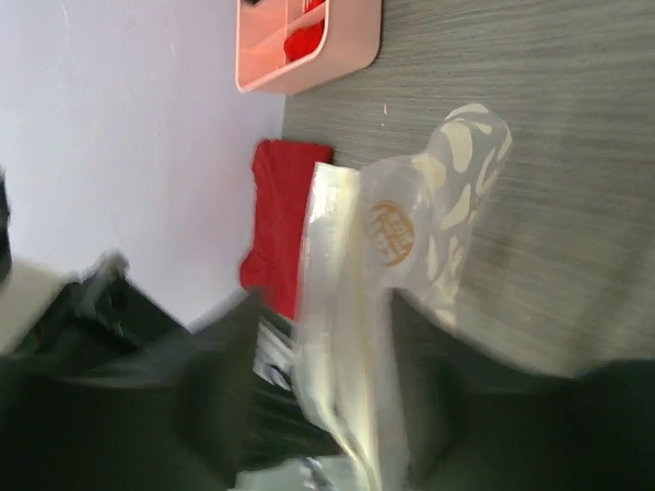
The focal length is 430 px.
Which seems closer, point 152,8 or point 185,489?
point 185,489

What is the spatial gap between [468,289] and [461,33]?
242mm

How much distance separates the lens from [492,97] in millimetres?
376

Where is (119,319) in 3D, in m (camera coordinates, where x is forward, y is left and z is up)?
(0.166, 0.081, -0.029)

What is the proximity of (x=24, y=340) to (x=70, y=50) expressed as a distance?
1.805 ft

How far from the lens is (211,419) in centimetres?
8.4

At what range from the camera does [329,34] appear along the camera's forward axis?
442 mm

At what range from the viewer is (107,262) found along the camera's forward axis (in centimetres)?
19.0

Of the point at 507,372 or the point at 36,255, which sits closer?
the point at 507,372

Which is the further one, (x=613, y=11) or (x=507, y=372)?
(x=613, y=11)

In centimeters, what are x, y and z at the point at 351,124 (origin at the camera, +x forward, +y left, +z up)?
(54.1, -3.1, 15.3)

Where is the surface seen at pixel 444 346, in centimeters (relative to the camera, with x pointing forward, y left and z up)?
(9.1, -2.5, -2.2)

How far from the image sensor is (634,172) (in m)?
0.286

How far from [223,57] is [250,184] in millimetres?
208

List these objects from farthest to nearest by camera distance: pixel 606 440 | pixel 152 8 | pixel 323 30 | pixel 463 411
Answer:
1. pixel 152 8
2. pixel 323 30
3. pixel 463 411
4. pixel 606 440

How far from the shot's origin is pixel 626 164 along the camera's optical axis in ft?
0.953

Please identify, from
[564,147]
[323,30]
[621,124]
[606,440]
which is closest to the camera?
[606,440]

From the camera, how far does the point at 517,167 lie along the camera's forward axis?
35.7cm

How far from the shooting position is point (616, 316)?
296 mm

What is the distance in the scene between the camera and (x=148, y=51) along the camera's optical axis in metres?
0.613

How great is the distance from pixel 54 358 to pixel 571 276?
33.0cm

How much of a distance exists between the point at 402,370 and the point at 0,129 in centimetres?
64.2

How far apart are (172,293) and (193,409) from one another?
70.8cm
